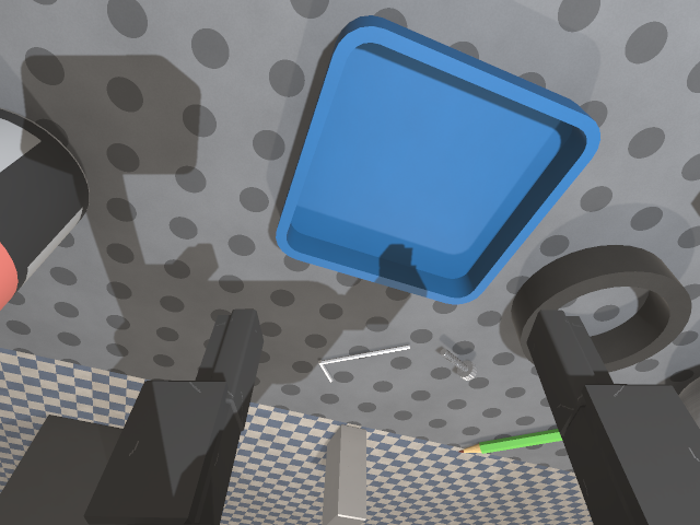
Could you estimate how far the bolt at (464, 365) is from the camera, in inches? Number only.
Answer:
12.7
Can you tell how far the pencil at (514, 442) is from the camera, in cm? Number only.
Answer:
39.8
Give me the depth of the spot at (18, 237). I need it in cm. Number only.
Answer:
18.3
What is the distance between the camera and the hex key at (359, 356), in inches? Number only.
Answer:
12.9
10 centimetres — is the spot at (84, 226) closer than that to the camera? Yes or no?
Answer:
no
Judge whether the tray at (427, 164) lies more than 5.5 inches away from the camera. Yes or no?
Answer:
yes
